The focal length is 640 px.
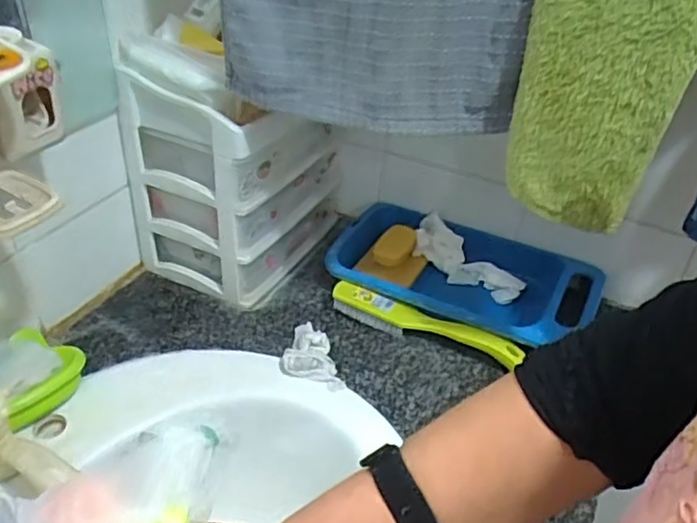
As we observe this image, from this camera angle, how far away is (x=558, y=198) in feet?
1.671

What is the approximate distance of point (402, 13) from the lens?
0.509 meters

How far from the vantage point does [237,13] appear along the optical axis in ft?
1.896

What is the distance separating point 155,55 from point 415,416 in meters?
0.459

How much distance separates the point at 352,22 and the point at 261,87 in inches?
4.26

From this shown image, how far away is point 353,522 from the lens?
1.187ft

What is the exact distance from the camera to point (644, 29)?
417 mm

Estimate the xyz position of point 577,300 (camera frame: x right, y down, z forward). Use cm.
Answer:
(29.5, 5.1, 81.8)

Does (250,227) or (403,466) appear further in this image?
(250,227)

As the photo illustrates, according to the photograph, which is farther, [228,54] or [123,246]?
[123,246]

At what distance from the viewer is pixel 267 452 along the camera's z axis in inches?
25.44

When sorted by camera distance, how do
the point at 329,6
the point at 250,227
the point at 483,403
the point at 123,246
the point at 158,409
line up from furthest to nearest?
1. the point at 123,246
2. the point at 250,227
3. the point at 158,409
4. the point at 329,6
5. the point at 483,403

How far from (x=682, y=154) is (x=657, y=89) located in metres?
0.278

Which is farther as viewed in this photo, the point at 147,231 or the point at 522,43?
the point at 147,231

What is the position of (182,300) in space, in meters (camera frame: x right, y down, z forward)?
(-0.207, 0.049, 0.794)

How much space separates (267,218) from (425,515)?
46.6 centimetres

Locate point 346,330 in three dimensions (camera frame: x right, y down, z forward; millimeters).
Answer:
(-3, 83, 763)

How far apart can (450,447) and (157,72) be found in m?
0.498

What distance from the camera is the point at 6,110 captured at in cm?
50.2

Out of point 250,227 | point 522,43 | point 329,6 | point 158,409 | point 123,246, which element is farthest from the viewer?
point 123,246

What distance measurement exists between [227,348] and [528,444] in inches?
17.77

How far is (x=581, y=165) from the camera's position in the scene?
48.3 cm

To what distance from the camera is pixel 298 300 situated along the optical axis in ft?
2.631
